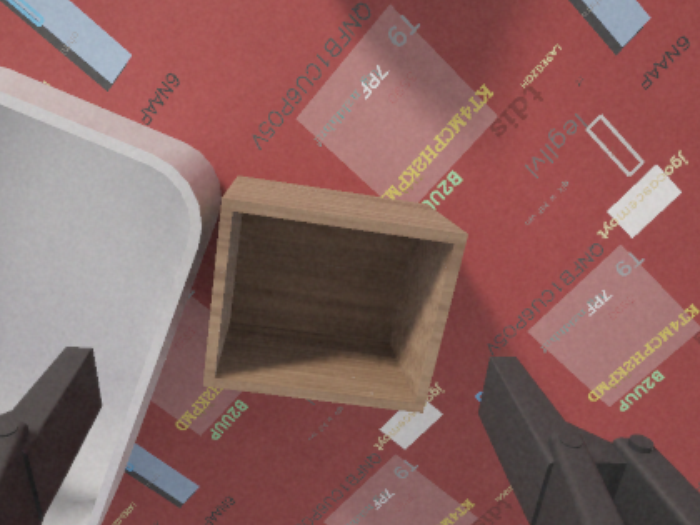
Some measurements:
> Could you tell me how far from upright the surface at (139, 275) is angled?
90°
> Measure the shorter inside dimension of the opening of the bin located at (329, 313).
6 cm
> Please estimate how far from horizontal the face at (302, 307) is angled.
0°
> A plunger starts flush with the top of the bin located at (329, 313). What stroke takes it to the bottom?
6 cm
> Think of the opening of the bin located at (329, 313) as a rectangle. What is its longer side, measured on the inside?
8 cm
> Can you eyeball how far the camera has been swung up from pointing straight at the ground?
16°
